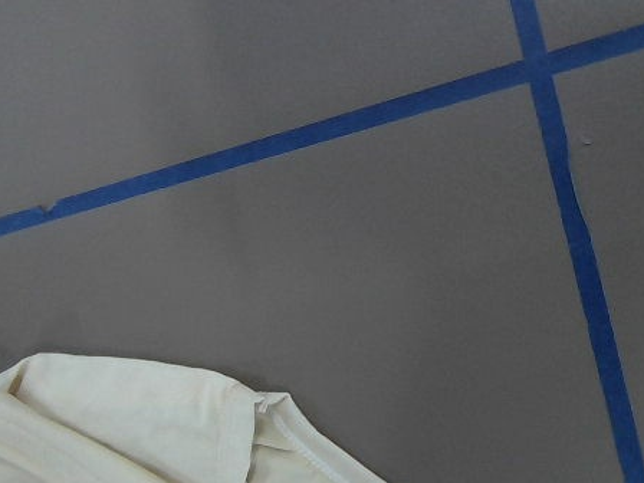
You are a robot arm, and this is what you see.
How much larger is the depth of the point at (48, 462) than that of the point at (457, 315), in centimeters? ~5.6 centimeters.
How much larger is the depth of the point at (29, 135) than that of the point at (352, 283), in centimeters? ~5.0 centimeters.
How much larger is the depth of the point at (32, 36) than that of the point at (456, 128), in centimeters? ~6.4 centimeters.
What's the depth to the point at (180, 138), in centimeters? ~33.9 centimeters.
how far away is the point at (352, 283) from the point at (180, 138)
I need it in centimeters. ~11.5 centimeters.
